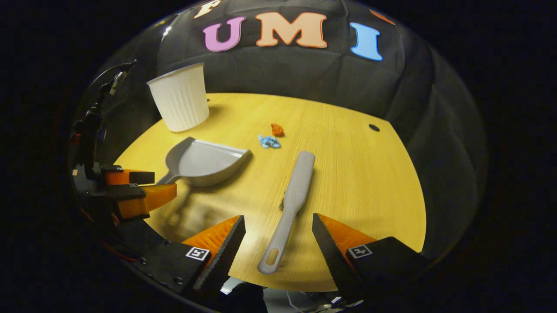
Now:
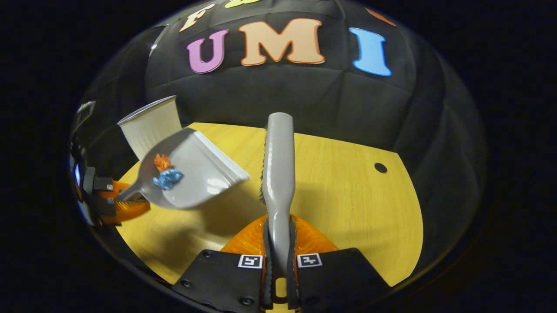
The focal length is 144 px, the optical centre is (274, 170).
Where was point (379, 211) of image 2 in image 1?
[372, 150]
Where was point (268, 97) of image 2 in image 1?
[279, 71]
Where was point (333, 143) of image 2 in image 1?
[332, 107]
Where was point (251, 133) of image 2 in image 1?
[261, 99]
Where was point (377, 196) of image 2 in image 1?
[369, 141]
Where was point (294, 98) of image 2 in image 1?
[301, 72]
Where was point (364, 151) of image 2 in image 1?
[357, 114]
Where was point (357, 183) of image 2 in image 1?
[352, 132]
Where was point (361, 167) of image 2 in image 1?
[355, 123]
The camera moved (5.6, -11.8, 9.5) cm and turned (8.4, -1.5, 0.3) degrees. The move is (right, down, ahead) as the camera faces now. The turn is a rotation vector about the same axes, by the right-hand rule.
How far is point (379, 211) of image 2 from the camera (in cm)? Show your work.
Same point in image 1: (372, 150)
Lens distortion: too large to triangulate
Depth ≈ 24.1 cm
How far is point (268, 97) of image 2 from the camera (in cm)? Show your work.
Same point in image 1: (279, 71)
Lens distortion: too large to triangulate
Depth ≈ 48.7 cm
